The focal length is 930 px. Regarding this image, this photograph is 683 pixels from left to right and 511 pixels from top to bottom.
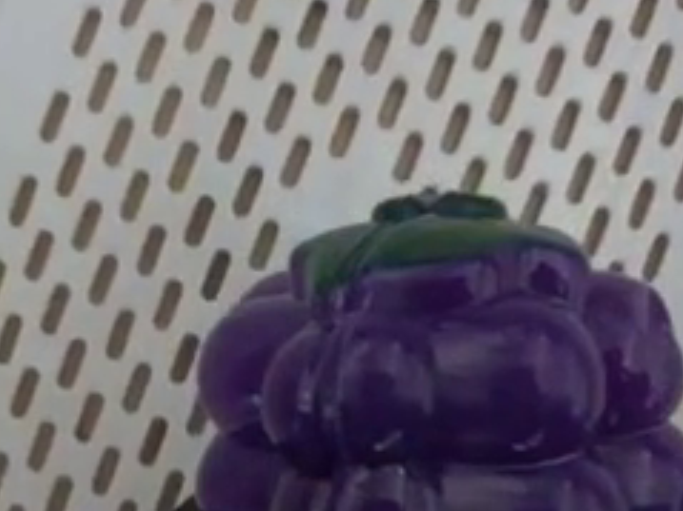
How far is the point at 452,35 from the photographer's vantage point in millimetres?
151

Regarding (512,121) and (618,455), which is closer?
(618,455)

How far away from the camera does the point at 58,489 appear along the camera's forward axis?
0.144m

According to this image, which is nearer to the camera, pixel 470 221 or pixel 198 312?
pixel 470 221

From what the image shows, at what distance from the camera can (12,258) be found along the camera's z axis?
0.144 m

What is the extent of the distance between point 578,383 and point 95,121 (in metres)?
0.098

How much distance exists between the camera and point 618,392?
0.258 feet

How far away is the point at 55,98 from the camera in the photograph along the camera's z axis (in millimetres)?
147

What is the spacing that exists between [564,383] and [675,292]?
0.280 feet

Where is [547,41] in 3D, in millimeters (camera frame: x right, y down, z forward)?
(33, -34, 152)

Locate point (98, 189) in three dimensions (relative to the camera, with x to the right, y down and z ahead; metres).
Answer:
(-0.038, -0.010, 0.146)

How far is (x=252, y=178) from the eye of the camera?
0.150m

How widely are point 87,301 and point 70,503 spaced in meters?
0.033

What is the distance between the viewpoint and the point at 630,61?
152 millimetres

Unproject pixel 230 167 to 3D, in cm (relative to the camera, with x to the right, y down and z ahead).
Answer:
(-1.8, -1.4, 14.8)

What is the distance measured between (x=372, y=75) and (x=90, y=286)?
0.184 feet

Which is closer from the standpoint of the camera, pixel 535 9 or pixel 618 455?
pixel 618 455

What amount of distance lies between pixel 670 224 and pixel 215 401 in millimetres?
93

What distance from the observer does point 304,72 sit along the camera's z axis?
0.490 feet

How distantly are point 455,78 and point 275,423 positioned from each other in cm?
8.6

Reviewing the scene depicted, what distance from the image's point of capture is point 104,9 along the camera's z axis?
0.485ft
